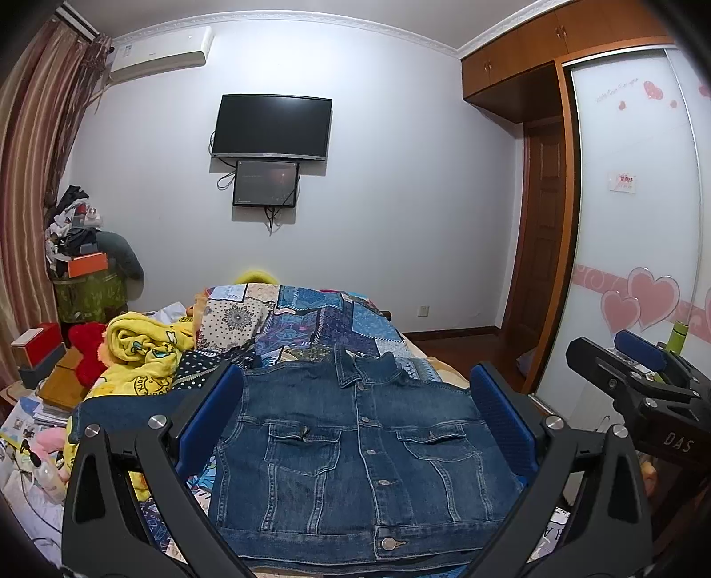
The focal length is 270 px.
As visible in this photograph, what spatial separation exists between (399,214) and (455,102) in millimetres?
1089

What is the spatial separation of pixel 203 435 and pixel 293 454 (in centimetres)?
36.3

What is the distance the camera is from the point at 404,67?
152.5 centimetres

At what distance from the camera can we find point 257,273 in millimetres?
1660

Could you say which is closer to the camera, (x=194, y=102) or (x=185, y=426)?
(x=185, y=426)

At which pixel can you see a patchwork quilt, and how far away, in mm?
[306,320], 891 mm

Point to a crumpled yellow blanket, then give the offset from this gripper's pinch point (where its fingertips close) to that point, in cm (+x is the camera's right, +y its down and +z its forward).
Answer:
[142,355], offset (-54.0, 13.8, 38.7)

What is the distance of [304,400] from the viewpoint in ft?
1.647

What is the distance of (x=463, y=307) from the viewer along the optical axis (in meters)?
2.222

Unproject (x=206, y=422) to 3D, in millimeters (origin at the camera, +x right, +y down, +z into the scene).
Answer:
(-51, 46, 75)

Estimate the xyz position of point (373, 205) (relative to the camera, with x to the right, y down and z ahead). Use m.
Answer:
(0.118, -0.547, 1.769)

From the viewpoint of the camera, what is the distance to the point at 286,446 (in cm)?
38.0

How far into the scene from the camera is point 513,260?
85.25 inches

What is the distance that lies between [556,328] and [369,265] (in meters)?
1.264

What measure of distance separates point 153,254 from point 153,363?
1.316 meters

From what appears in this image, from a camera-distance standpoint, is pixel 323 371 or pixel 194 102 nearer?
pixel 323 371

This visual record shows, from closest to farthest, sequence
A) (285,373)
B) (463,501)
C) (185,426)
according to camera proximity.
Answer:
1. (185,426)
2. (463,501)
3. (285,373)

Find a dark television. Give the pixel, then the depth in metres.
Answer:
[273, 126], 1.390 metres

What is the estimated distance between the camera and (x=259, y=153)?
1.414 metres

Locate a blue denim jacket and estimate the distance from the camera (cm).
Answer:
(355,453), 37.3 cm

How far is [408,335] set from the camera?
2.120 metres
